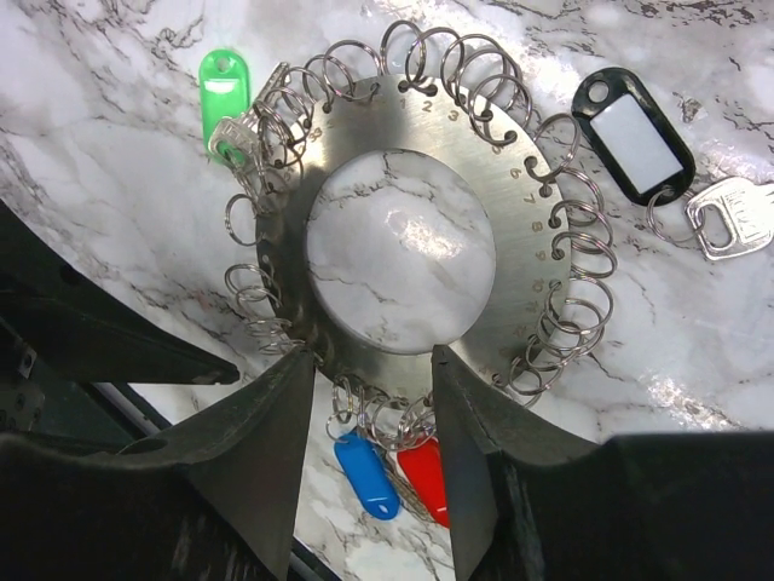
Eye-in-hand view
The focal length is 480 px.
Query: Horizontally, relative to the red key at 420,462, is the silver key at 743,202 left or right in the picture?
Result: Right.
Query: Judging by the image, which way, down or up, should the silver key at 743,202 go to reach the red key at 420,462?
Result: Down.
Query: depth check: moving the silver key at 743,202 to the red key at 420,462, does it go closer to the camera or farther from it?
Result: Farther.
